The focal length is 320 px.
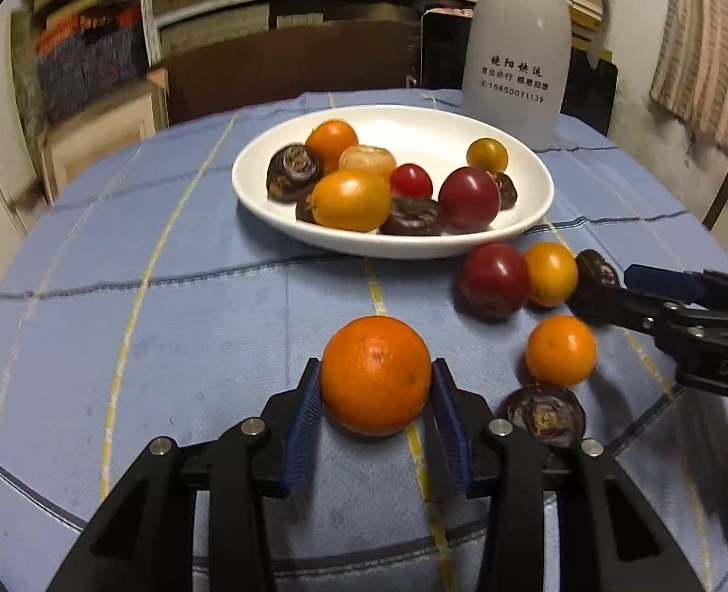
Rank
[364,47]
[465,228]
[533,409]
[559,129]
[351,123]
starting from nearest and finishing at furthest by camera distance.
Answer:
[533,409] → [465,228] → [351,123] → [559,129] → [364,47]

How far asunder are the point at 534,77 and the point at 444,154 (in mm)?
161

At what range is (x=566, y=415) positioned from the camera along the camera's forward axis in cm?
10.4

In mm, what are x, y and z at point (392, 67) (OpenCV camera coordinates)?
(91, -792, 883)

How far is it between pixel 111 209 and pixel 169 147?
0.519ft

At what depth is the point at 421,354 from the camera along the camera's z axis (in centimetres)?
11.2

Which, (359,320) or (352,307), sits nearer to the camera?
(359,320)

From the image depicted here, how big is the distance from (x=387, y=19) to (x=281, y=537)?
127.5 centimetres

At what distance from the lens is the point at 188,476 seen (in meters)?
0.064

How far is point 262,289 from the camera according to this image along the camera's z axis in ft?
0.588

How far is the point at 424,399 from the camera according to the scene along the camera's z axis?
110 millimetres

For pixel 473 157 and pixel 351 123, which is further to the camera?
pixel 351 123

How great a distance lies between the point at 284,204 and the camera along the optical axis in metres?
0.220

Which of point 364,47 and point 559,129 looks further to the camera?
point 364,47

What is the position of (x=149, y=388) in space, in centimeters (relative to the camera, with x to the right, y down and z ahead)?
(-11.6, 5.0, 13.6)

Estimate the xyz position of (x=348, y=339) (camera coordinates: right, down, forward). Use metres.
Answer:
(-0.005, 0.015, 0.111)

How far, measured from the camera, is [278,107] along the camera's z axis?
1.389 feet

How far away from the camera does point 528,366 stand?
13.1 cm

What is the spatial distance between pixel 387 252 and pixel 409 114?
0.778 ft

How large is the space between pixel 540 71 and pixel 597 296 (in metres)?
0.287

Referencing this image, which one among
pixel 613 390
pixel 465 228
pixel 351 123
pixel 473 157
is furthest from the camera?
pixel 351 123

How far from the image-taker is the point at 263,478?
6.3cm

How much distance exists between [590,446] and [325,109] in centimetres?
49.2
